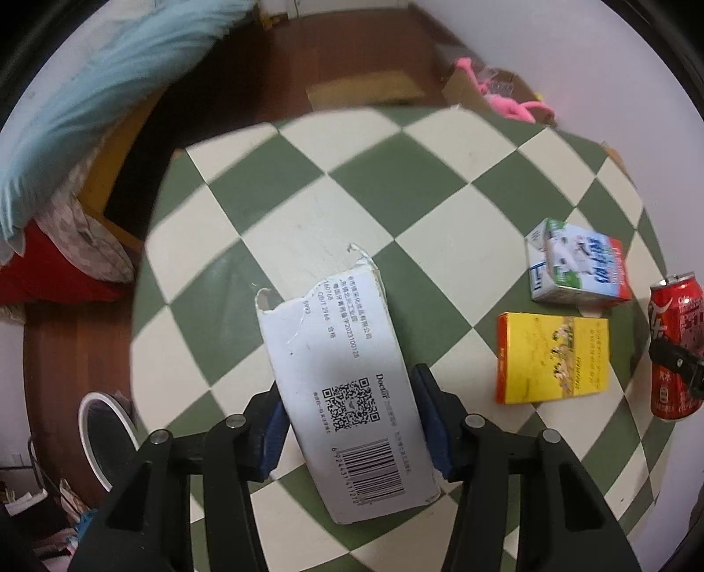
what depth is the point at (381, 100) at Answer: It's about 19.8 in away.
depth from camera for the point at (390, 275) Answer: Estimated at 6.7 in.
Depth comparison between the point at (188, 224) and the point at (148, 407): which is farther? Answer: I'd go with the point at (188, 224).
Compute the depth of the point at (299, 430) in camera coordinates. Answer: About 3.5 in.
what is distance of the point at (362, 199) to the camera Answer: It's 7.2 in away.
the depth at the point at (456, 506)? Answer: I'd estimate 5.1 in.
